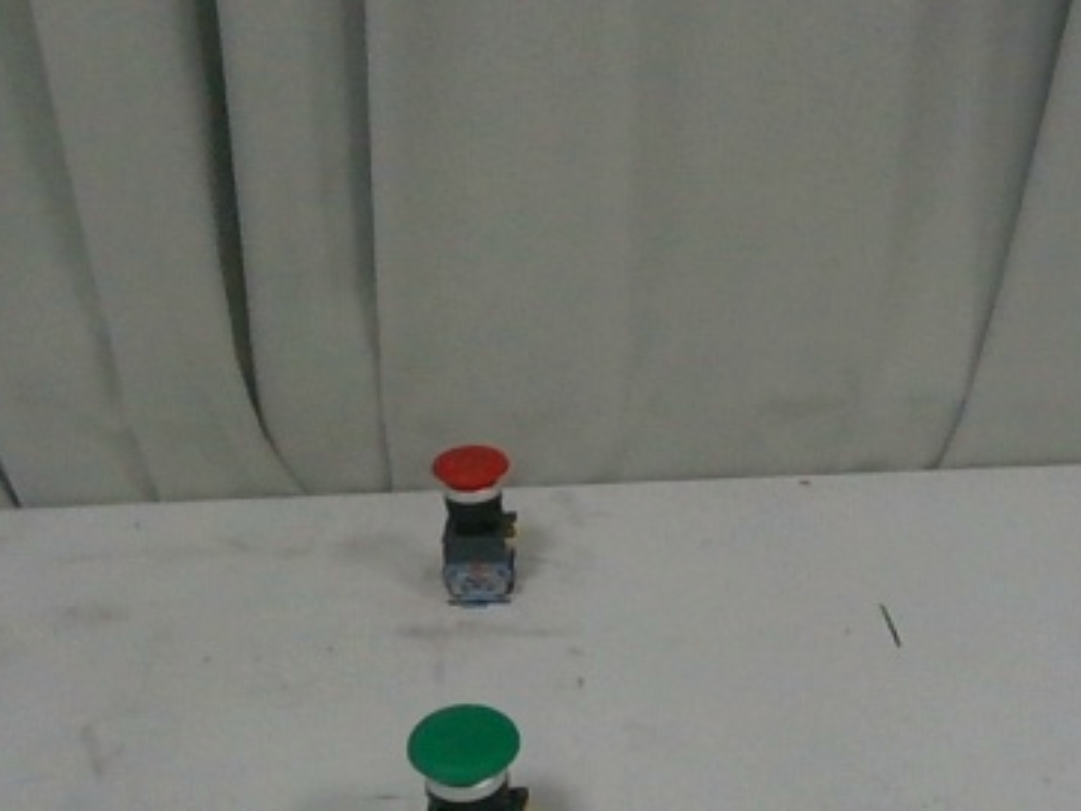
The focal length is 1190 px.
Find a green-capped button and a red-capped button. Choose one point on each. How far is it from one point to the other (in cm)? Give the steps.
Green-capped button: at (461, 747), depth ≈ 40.1 cm
Red-capped button: at (467, 470), depth ≈ 58.3 cm
Offset across the image ≈ 10.8 cm
Depth offset = 58.3 - 40.1 = 18.2 cm
Straight-line distance = √(offset across the image² + depth offset²) = √(10.8² + 18.2²) = 21.2 cm
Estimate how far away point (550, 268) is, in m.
0.63
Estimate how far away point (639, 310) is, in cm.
64.5
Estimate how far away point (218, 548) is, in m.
0.67
